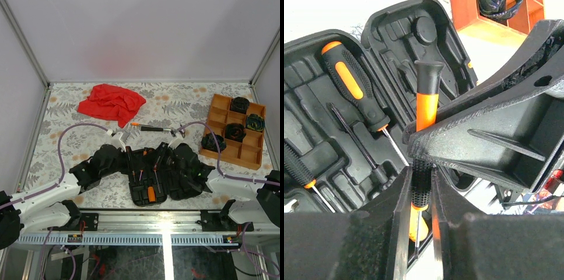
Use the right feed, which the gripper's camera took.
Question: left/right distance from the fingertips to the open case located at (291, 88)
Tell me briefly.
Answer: 122 mm to the left, roughly.

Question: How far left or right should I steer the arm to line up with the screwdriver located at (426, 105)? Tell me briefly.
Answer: Maybe 4 mm to the right.

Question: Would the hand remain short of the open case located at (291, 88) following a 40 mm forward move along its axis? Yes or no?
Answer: Yes.

